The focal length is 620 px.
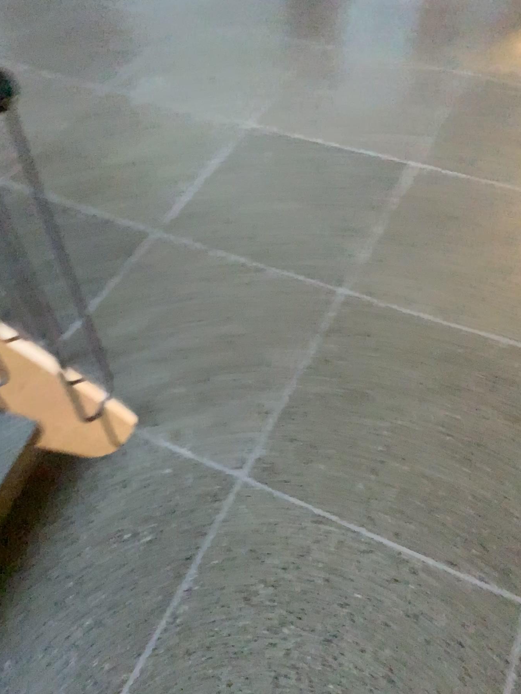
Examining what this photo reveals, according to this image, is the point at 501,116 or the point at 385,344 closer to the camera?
the point at 385,344

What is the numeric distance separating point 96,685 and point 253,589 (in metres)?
0.36

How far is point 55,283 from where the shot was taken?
6.40 feet

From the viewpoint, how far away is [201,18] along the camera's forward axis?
3082mm

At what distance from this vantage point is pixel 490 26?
2.91m

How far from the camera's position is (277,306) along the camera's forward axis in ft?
6.14

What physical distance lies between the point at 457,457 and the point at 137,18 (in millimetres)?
2712

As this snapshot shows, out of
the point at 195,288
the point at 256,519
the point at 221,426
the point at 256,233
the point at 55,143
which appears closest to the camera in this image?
the point at 256,519

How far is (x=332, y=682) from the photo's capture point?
4.06 ft

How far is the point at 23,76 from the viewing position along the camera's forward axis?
9.15 ft

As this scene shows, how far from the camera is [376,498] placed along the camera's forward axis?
147 cm

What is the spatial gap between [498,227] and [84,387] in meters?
1.41

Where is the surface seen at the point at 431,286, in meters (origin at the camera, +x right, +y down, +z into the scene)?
(0.52, -0.19, 1.90)

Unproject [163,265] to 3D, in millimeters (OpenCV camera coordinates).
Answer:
(-312, -261, 1997)

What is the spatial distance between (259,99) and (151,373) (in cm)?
144

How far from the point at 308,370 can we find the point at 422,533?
0.52 meters

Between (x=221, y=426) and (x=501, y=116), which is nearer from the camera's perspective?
(x=221, y=426)

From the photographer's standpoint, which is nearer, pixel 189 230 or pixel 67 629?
pixel 67 629

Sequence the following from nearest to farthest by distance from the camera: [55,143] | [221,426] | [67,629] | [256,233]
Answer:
[67,629] → [221,426] → [256,233] → [55,143]

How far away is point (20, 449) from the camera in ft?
4.75

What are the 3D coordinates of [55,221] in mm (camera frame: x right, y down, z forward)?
(-701, -428, 2123)

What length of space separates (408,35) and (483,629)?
2.59 meters

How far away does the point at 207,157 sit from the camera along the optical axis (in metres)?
2.36
